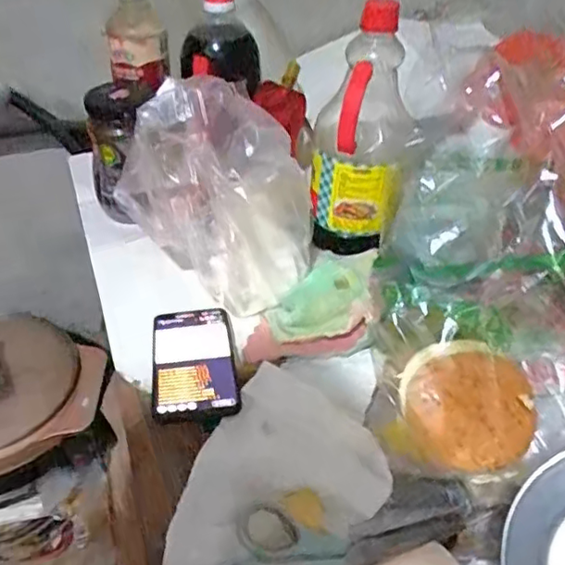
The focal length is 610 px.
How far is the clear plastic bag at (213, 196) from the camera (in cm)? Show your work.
Edge pixels: (138, 109), (305, 276)
True size parallel to the image plane ≈ 21.3 cm
Size in pixels = √((305 − 138)² + (276 − 109)²) = 236 px
Distance = focal length × true size / size in pixels = 610 × 21.3 / 236 = 55.1 cm
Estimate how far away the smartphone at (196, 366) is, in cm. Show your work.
Edge pixels: (198, 310), (198, 422)
True size parallel to the image plane ≈ 9.9 cm
Size in pixels = 422 − 310 = 112 px
Distance = focal length × true size / size in pixels = 610 × 9.9 / 112 = 53.9 cm
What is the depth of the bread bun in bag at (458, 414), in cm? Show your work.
Edge pixels: (400, 406), (535, 406)
True size parallel to the image plane ≈ 10.5 cm
Size in pixels = 535 − 400 = 135 px
Distance = focal length × true size / size in pixels = 610 × 10.5 / 135 = 47.4 cm
